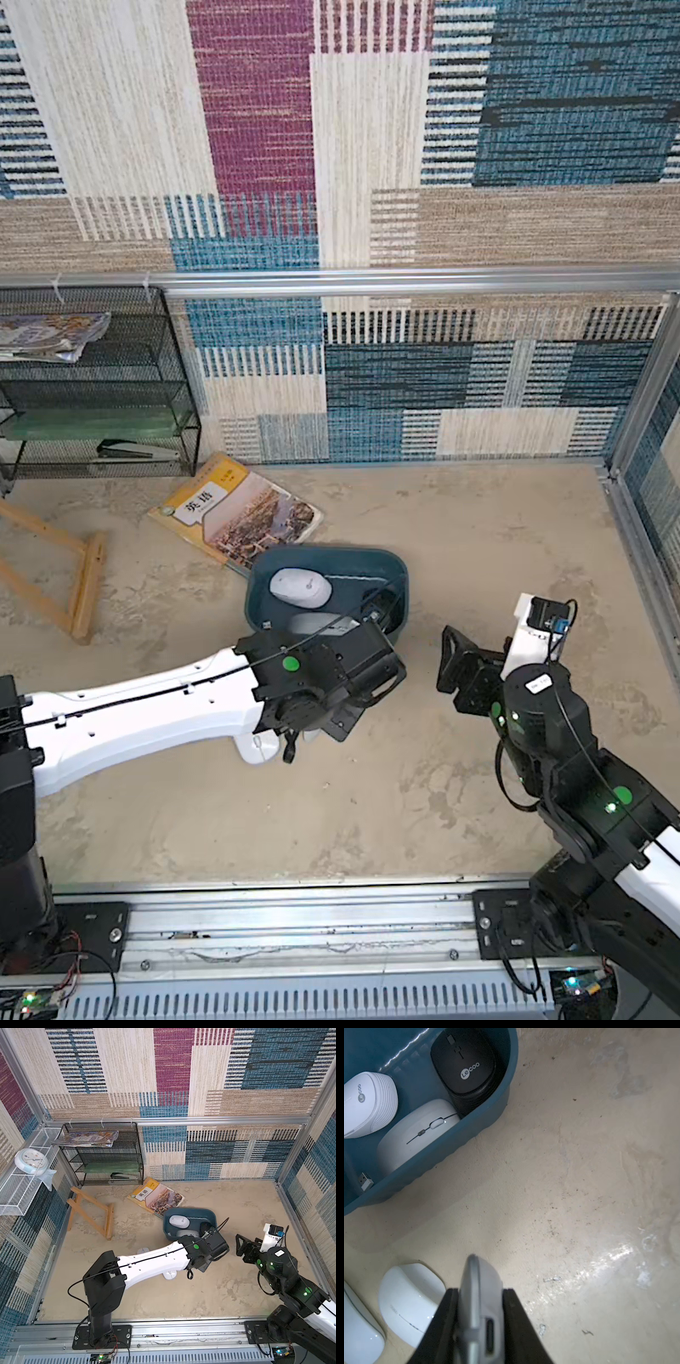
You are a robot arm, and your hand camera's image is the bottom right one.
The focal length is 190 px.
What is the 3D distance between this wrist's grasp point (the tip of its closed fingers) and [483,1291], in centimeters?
2.9

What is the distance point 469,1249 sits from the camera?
0.199 meters

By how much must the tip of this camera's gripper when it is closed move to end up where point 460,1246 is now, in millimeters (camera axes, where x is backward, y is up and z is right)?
(-104, -4, -41)

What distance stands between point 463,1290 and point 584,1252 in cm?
15.1

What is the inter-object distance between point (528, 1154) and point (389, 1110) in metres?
0.155

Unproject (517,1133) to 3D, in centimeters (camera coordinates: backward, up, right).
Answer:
(-19.5, 6.0, 0.4)

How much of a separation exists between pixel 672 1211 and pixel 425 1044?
29.1 cm

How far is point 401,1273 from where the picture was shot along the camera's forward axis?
187 millimetres

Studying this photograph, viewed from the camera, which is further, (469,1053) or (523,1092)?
(523,1092)

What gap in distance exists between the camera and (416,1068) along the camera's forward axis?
19.4 centimetres

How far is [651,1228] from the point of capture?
193 millimetres

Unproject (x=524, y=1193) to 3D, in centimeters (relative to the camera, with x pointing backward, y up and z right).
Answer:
(-19.6, 0.2, 1.1)

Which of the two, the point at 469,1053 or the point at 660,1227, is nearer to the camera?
the point at 469,1053

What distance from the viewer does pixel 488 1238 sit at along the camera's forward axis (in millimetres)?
198

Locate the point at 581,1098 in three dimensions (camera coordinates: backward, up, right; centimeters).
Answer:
(-19.2, 8.9, 6.5)

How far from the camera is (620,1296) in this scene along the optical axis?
195 mm

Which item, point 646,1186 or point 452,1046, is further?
point 646,1186

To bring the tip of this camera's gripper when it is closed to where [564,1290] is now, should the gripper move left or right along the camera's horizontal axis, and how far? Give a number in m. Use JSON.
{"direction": "right", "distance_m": 0.065}

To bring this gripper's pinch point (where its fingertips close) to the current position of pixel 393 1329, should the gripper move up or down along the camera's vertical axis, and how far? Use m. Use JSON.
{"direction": "down", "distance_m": 0.078}

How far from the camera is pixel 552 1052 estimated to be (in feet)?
0.631

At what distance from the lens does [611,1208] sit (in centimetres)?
19.4

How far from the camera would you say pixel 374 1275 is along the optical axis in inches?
8.02

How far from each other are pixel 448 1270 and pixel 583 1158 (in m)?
0.177

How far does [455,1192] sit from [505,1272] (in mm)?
95

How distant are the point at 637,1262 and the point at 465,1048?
0.243 meters
